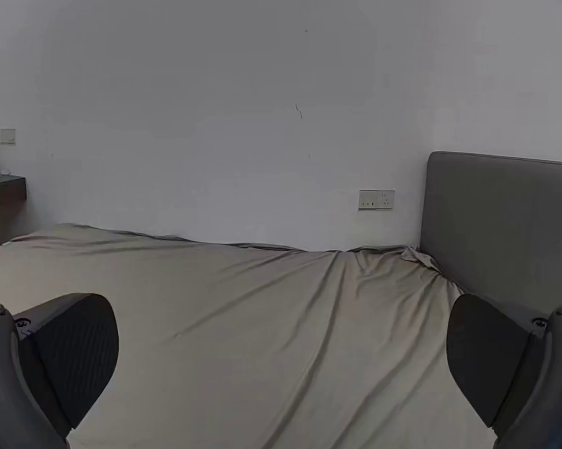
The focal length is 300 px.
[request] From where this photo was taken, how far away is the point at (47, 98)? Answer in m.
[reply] 1.22
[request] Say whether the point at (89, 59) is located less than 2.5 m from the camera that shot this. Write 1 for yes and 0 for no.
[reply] 1
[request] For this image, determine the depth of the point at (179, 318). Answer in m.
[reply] 0.83
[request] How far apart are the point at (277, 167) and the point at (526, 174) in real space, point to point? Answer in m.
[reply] 1.00
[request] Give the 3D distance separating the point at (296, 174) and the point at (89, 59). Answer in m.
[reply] 1.25
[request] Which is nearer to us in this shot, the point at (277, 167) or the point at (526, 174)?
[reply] point at (526, 174)
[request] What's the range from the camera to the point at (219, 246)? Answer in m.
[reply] 1.41
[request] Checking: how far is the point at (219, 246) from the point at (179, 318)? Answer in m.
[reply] 0.61
